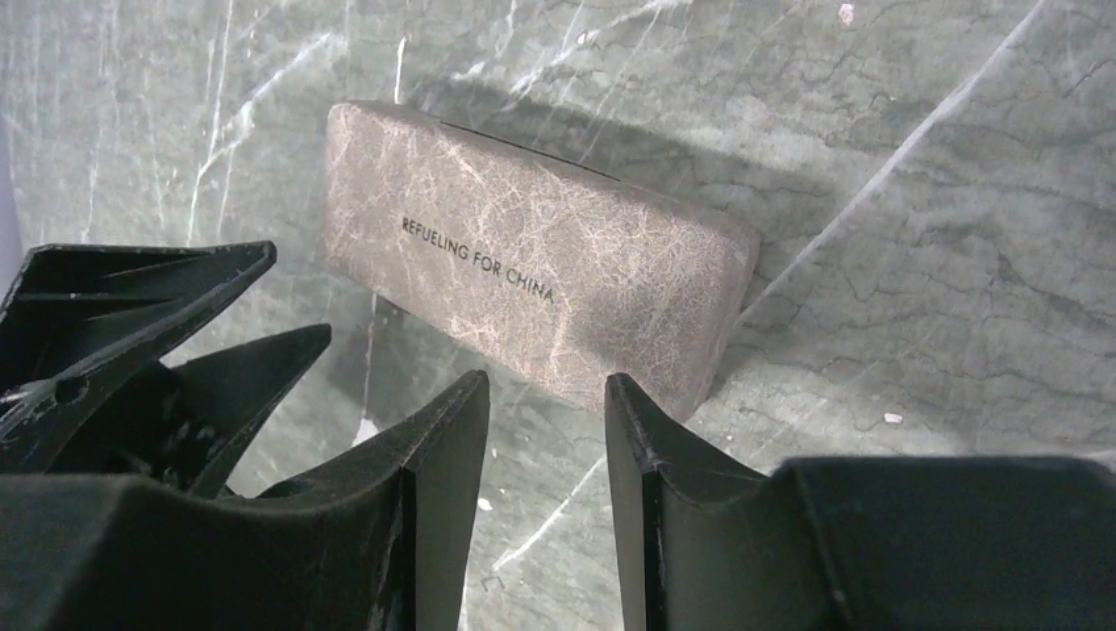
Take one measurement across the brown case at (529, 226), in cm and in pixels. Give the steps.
Physical span ≈ 6.7 cm
Edges: (487, 354), (552, 158)
Apparent span = sqrt((552 - 487)^2 + (354 - 158)^2) = 206 px
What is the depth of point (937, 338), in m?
0.148
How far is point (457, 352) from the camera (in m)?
0.247
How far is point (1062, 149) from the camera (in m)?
0.127
